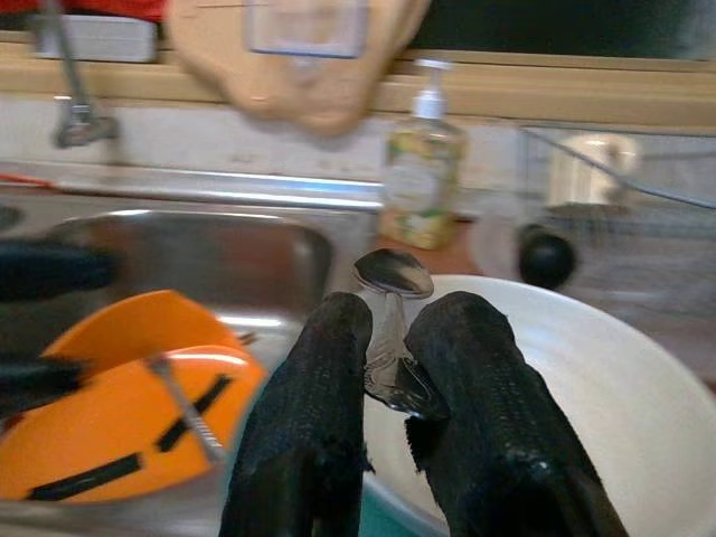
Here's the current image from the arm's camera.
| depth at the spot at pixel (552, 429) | 6.1 centimetres |
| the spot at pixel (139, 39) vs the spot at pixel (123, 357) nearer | the spot at pixel (123, 357) |
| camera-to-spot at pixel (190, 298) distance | 57.3 centimetres |
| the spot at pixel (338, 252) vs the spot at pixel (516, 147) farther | the spot at pixel (516, 147) |
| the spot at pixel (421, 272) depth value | 15.1 centimetres |
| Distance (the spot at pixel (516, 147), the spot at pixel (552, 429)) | 54.6 centimetres |
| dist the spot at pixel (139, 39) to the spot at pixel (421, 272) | 61.7 centimetres |
